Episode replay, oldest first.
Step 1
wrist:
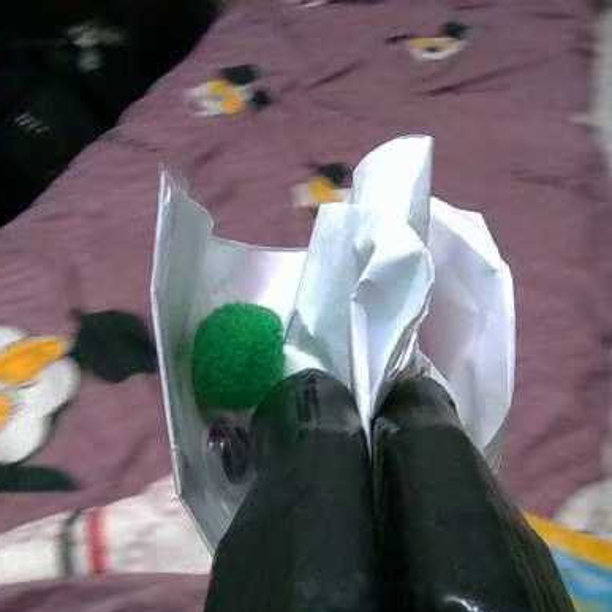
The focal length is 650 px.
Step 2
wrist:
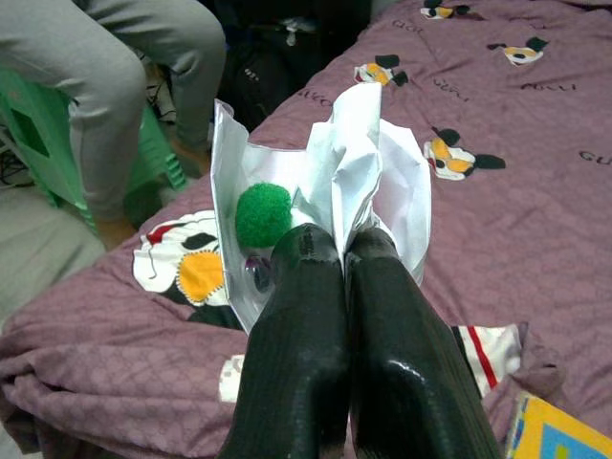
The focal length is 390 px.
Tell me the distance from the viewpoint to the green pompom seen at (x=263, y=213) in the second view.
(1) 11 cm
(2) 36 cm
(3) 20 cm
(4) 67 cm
1
